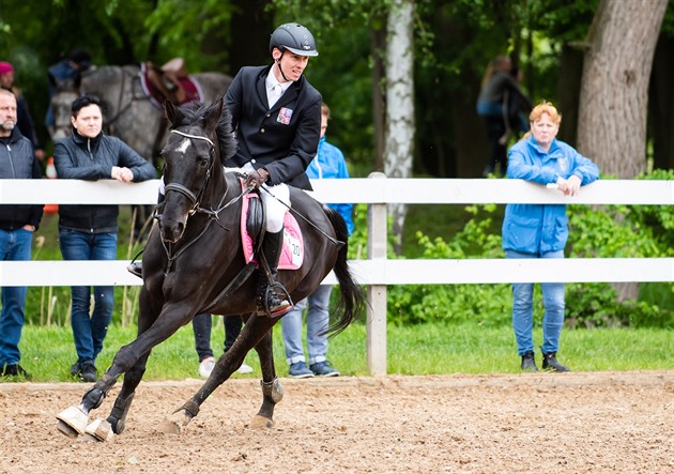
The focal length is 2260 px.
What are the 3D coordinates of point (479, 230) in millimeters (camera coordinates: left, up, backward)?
(-1544, 69, -24422)

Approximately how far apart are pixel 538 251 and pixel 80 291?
409 centimetres

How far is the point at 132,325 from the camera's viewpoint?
23.1m

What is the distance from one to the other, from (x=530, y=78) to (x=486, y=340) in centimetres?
2957

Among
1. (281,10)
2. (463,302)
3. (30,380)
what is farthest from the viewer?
(281,10)

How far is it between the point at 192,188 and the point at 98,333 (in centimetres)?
534

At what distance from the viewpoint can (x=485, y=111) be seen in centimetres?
3991

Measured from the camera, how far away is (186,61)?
176 ft

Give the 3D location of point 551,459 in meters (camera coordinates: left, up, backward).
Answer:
(-1.20, -1.25, -12.66)

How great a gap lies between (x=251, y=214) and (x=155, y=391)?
328 centimetres

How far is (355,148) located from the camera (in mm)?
60906

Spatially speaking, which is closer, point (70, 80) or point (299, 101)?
point (299, 101)

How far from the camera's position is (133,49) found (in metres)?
51.4

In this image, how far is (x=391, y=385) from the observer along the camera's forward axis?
18.0 meters

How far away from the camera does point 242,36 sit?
141 ft

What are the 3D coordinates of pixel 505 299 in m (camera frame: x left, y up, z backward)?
(-1.82, -0.67, -24.42)

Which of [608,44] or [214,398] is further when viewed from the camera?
[608,44]

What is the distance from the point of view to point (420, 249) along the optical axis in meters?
33.7

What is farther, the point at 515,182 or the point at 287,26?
the point at 515,182

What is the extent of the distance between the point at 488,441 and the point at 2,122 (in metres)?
5.64

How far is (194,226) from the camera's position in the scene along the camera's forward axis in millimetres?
13461

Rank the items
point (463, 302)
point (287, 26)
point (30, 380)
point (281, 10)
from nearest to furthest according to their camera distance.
point (287, 26) → point (30, 380) → point (463, 302) → point (281, 10)

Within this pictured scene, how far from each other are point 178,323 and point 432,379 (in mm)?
5253
